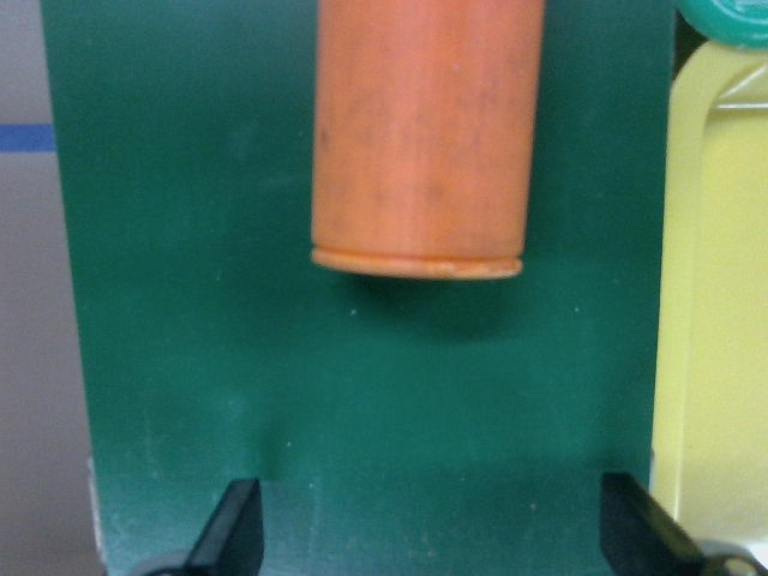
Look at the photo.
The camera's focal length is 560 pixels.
### In the end effector's frame, what's the up/down move from the current aim to the plain orange cylinder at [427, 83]? Use millimetres. Answer in a sentence.
For the arm to point straight at the plain orange cylinder, its up/down shift in the gripper's own frame is 102 mm up.

